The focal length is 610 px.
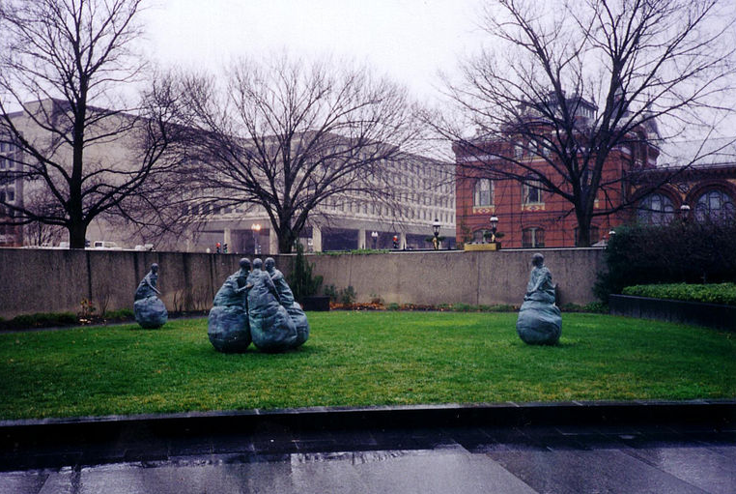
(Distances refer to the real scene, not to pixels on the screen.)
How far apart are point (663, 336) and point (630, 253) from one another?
5905mm

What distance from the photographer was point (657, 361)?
8166mm

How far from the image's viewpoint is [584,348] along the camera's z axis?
9.34 m

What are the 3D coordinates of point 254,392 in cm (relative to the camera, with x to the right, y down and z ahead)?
(-119, 152, 634)

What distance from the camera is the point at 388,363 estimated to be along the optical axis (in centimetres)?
808

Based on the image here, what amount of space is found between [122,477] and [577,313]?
13.8m

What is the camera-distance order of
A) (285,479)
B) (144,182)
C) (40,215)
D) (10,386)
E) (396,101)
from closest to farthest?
(285,479) → (10,386) → (40,215) → (144,182) → (396,101)

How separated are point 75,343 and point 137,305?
7.55ft

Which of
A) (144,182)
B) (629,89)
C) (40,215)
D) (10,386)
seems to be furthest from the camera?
(629,89)

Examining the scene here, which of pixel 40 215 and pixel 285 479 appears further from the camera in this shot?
pixel 40 215

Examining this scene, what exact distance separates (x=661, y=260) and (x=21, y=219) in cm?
1400

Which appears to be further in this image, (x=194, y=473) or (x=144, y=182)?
(x=144, y=182)

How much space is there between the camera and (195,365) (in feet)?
26.0

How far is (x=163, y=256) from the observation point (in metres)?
15.2

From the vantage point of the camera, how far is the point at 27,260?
11.8 meters

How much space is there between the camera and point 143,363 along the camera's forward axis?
7979 millimetres

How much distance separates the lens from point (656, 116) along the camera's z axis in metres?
17.0

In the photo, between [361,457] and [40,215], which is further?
[40,215]

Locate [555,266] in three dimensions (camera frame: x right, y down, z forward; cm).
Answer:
(538, 55, 1742)

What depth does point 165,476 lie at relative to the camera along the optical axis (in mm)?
4172

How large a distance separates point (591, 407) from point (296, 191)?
1832 cm

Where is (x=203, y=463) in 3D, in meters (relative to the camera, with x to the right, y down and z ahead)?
(-1.22, 1.60, 4.45)

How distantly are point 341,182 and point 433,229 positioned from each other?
400cm
